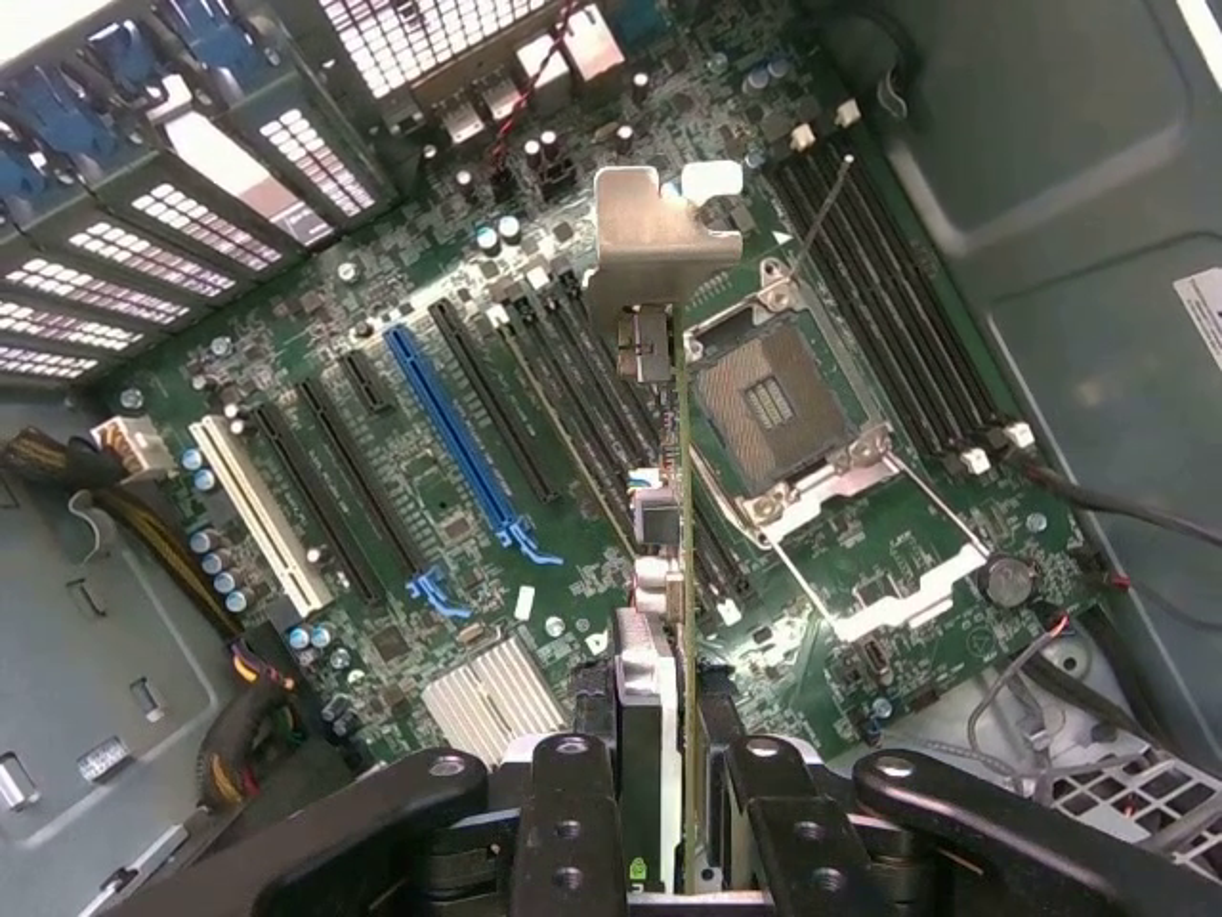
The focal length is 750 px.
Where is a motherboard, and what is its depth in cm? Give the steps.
Position in the image: (422, 421)
Opposite edges: (295, 650), (946, 273)
Apparent size = √((946 - 295)² + (650 - 273)²) = 752 px
Physical size ≈ 30.4 cm
Depth = focal length · physical size / apparent size = 750 · 30.4 / 752 = 30.3 cm
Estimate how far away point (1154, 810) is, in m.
0.284
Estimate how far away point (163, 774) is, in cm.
23.3
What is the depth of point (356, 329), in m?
0.298
